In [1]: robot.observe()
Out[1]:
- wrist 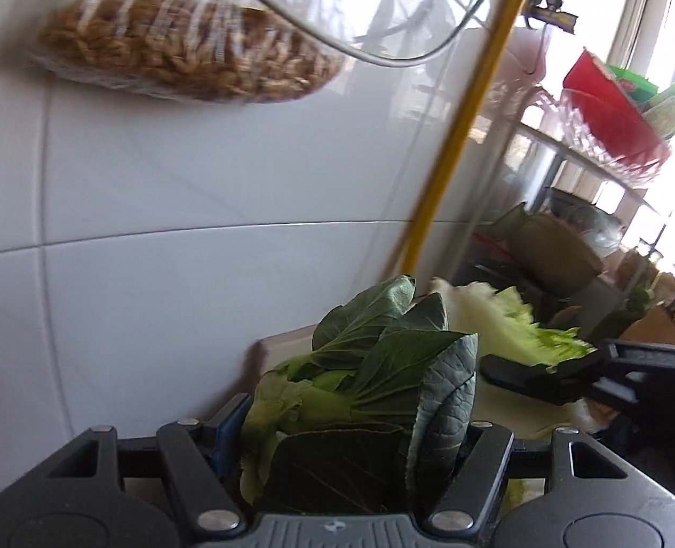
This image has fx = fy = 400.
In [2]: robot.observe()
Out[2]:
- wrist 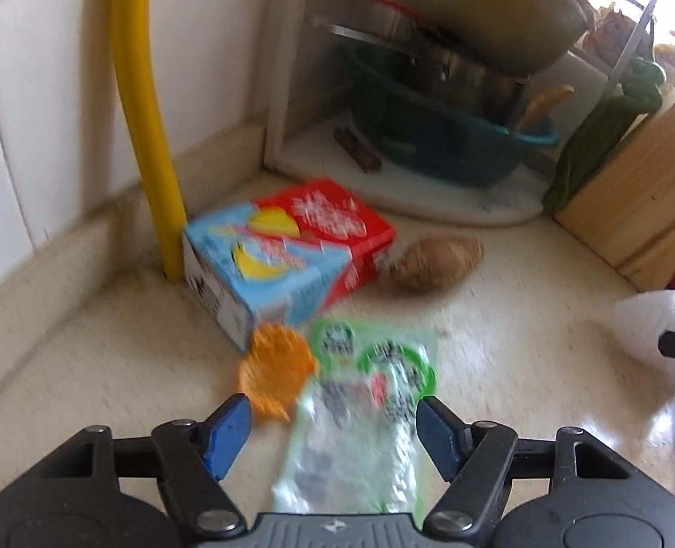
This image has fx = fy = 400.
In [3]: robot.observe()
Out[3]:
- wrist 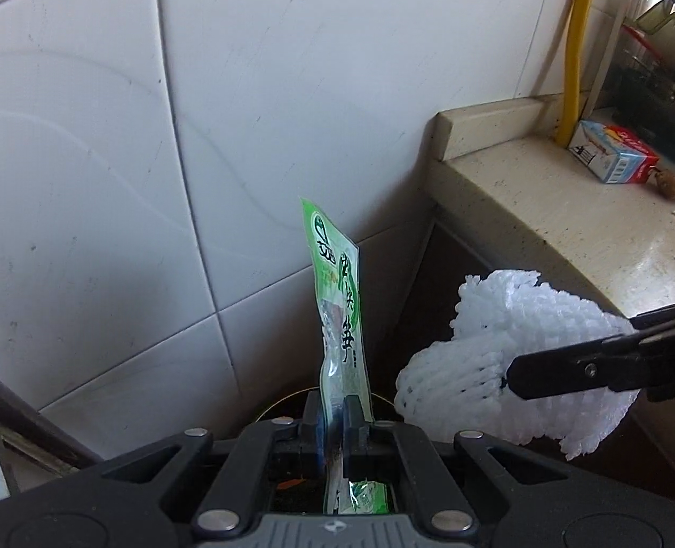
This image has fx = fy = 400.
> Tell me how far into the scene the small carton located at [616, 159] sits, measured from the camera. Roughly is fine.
321 mm
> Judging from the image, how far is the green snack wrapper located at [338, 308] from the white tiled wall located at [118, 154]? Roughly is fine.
129 mm
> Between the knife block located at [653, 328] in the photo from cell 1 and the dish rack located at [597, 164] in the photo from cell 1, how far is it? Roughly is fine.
283 mm
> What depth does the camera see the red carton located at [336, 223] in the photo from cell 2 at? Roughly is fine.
227 mm
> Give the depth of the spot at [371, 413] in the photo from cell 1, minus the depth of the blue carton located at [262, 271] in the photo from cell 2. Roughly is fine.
-88 mm
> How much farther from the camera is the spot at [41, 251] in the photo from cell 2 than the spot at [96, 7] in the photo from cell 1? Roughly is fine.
32 mm
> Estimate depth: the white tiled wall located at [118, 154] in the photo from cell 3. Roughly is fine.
166 mm
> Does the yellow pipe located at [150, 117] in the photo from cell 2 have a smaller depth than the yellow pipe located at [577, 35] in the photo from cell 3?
Yep
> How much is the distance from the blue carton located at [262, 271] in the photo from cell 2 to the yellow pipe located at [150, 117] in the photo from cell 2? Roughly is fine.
94 mm
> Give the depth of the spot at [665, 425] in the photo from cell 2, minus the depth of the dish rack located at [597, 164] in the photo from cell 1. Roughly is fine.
-202 mm
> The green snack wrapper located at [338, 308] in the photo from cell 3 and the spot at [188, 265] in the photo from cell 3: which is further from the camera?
The spot at [188, 265] in the photo from cell 3
